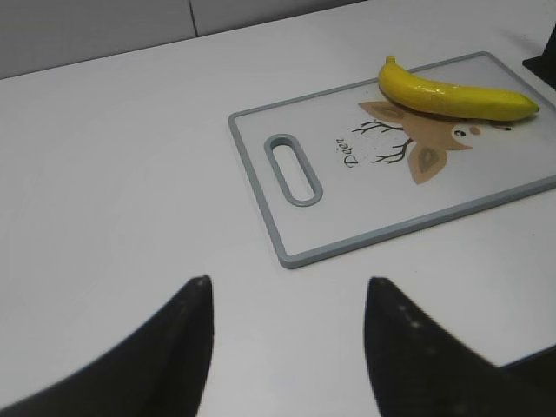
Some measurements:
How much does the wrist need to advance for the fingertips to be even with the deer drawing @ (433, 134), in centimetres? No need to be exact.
37 centimetres in the pointing direction.

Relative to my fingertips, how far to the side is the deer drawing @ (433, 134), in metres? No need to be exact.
About 0.17 metres to the right, I think.

